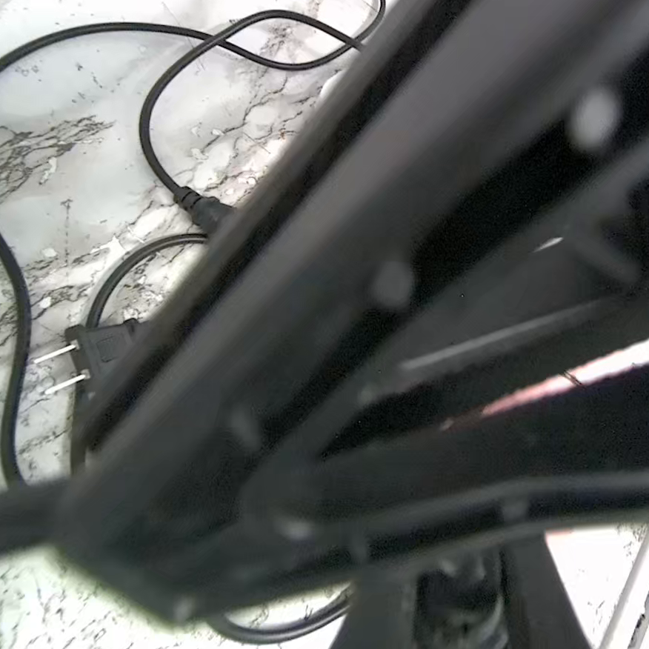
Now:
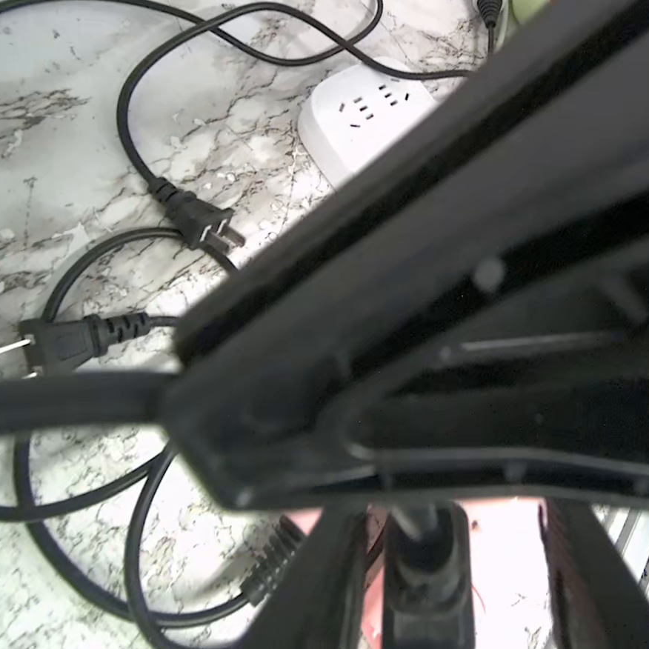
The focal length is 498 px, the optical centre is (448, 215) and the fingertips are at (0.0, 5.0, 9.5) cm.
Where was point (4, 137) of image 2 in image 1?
[40, 165]
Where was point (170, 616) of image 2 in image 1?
[252, 630]
